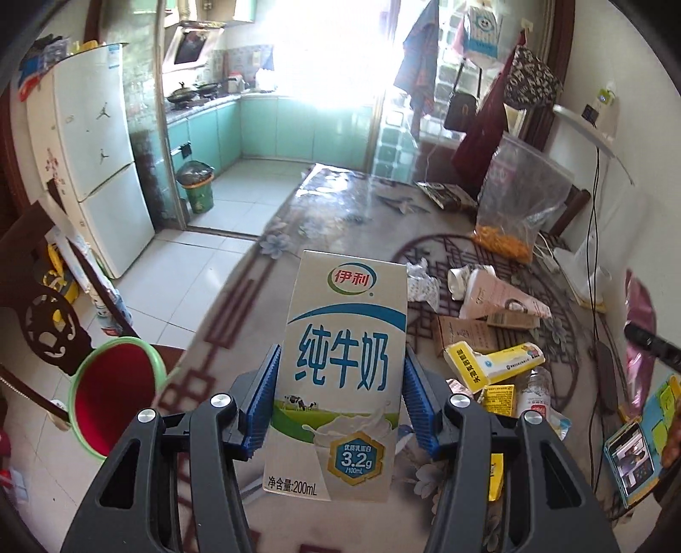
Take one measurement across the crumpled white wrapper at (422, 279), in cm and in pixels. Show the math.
True size ≈ 6.8 cm
Opposite edges: (422, 258), (424, 302)
Apparent size = √((424 - 422)² + (302 - 258)²) = 44 px
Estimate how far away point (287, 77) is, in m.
2.205
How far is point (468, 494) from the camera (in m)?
0.040
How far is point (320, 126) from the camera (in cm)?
224.9
